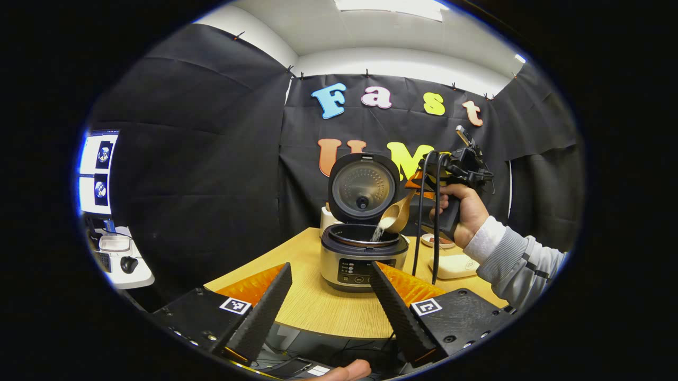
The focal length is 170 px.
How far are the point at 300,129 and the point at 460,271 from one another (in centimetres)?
123.9

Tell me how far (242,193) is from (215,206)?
0.186 meters

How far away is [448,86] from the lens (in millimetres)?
931

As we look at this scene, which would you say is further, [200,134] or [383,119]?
[383,119]

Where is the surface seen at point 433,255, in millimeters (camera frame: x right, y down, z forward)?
(401, 301, 591)

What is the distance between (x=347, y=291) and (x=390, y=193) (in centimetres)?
35.3

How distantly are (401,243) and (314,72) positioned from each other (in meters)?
1.519

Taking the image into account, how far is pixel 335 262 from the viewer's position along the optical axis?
1.117 ft

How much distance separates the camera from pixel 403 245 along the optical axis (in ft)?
1.202

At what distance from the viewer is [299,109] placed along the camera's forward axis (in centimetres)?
109.2

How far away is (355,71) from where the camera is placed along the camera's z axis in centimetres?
103.8

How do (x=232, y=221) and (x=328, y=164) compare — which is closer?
(x=232, y=221)

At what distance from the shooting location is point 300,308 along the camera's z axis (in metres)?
0.268

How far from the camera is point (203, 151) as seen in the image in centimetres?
59.5

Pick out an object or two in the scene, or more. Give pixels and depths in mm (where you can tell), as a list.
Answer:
- wooden spoon (398, 214)
- cable (436, 248)
- rice cooker (363, 262): 327 mm

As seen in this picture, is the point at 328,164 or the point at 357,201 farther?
the point at 328,164

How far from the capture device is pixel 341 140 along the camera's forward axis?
1.097 meters

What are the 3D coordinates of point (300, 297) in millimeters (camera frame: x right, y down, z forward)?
(-88, 274, 314)
